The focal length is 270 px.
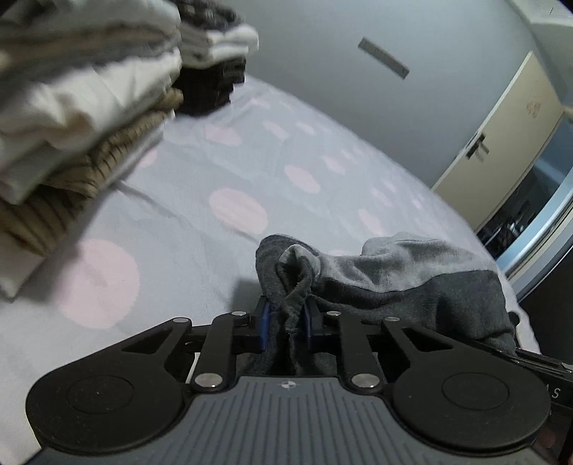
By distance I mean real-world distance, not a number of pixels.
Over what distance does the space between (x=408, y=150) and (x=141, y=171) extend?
6.617 ft

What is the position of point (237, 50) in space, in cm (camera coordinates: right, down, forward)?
(-8.9, -34.0, 38.7)

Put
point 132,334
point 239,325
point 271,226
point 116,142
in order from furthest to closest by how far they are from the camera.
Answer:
point 271,226, point 116,142, point 132,334, point 239,325

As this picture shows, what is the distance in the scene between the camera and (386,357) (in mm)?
80

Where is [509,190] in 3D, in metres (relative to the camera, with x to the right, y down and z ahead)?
(2.085, -0.456, 1.815)

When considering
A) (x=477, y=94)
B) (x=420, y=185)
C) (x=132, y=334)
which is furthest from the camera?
(x=477, y=94)

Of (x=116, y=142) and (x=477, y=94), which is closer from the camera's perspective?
(x=116, y=142)

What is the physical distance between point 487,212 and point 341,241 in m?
2.459

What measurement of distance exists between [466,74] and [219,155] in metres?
2.141

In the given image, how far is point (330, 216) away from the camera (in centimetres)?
38.7

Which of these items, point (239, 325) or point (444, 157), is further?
point (444, 157)

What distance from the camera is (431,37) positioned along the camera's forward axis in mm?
1297

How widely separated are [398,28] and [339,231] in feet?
6.229

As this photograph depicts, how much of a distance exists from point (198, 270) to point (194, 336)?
12.5 cm

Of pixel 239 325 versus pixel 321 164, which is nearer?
pixel 239 325

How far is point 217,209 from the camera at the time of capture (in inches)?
10.54

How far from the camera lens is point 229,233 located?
25.2 cm

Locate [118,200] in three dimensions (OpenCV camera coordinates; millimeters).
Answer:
(-151, -35, 203)

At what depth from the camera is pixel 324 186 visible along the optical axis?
1.485 feet

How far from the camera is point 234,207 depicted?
28.4cm

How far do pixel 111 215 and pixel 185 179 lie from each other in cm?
10.3

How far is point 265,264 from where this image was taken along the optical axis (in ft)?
0.520

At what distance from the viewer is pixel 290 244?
0.168m
